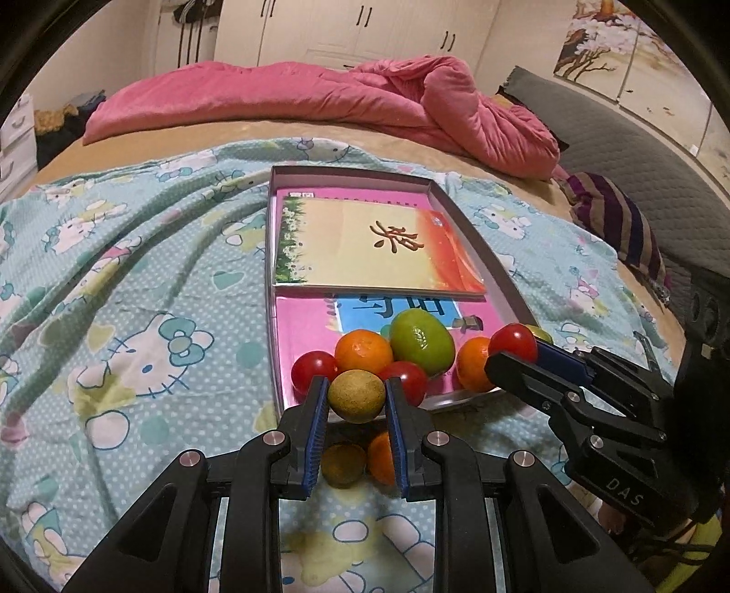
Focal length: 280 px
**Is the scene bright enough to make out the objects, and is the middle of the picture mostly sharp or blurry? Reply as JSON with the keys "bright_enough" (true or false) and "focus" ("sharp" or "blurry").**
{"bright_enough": true, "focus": "sharp"}

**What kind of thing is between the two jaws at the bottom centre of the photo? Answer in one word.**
Fruit

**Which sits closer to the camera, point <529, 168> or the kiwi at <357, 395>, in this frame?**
The kiwi at <357, 395>

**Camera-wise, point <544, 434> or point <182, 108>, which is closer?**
Point <544, 434>

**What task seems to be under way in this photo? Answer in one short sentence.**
Two grippers seem to be moving round produce into or out of an open box on a bed.

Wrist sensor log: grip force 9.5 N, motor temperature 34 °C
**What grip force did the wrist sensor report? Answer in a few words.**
9.5 N

